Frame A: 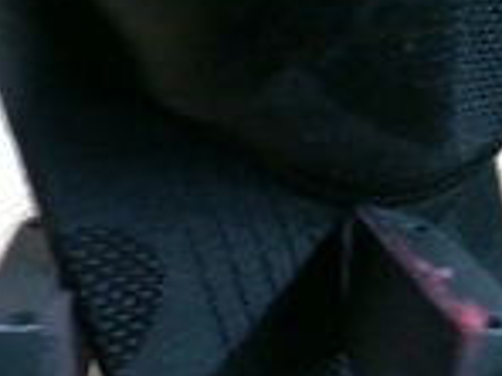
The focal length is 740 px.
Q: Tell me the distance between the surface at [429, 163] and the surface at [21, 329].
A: Roughly 7.4 cm in a straight line.
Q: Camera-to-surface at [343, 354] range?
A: The surface at [343, 354] sits about 11.2 cm away.
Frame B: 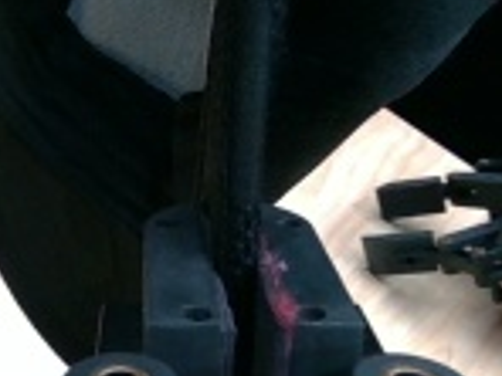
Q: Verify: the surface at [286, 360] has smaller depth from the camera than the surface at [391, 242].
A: Yes
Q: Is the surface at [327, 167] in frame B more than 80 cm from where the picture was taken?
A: No
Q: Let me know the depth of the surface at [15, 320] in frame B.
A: It's about 29.4 cm away.
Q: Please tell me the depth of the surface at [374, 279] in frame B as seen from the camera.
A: 43.0 cm, roughly.
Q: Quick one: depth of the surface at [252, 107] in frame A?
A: Approximately 10.5 cm.
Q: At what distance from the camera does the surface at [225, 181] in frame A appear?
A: Maybe 11.9 cm.
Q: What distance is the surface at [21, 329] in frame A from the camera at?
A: Looks like 7.3 cm.
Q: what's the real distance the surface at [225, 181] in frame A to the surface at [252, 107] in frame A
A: Approximately 1.8 cm.
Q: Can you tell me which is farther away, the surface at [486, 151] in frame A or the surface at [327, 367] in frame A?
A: The surface at [486, 151] in frame A.
